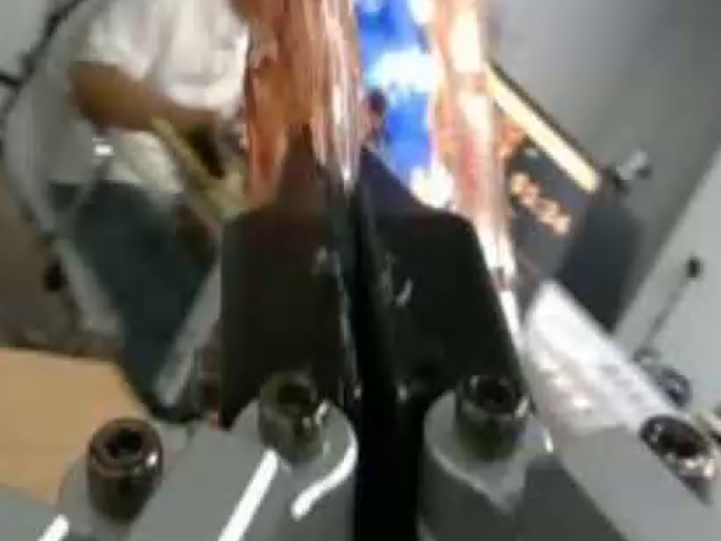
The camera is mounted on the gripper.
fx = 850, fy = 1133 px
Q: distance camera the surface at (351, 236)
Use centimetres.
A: Roughly 12.7 centimetres.
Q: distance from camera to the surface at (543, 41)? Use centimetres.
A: Roughly 528.0 centimetres.
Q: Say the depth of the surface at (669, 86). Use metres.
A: Roughly 5.924 metres.
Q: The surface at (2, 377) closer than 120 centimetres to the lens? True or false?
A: True.
